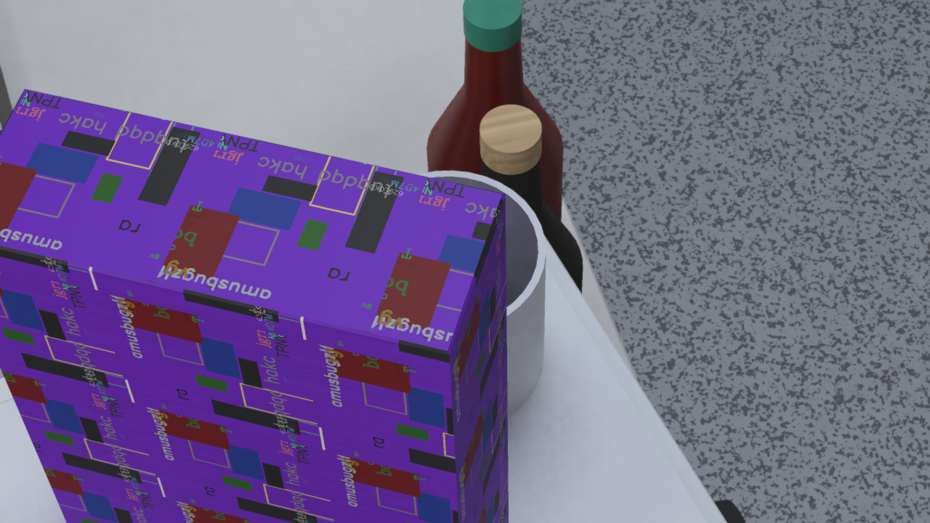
Determine whether the surface at (0,112) is positioned farther from the camera than the surface at (724,162). (yes/no) -> No
Camera-wise, the surface at (325,517) or the surface at (870,521), which is closer? -> surface at (325,517)
Say the depth of the surface at (66,115). (Unit: feet) Number only. -> 1.9
Can you tell if the surface at (398,164) is more than 3 feet away from the camera? (yes/no) -> Yes
